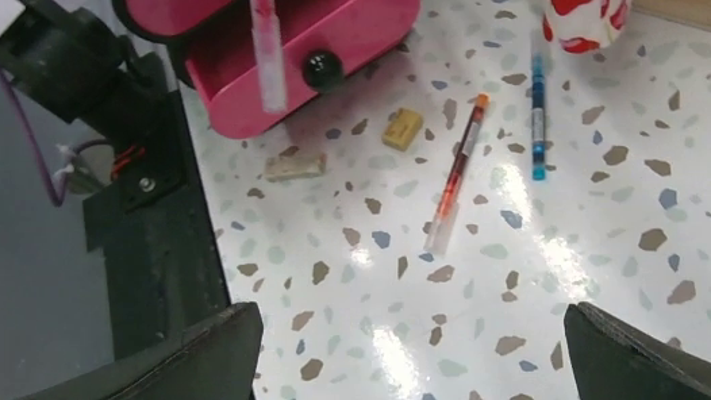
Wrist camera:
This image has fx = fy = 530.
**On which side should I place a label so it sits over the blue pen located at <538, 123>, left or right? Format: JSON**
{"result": "right"}

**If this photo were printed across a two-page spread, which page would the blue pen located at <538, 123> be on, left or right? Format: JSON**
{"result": "right"}

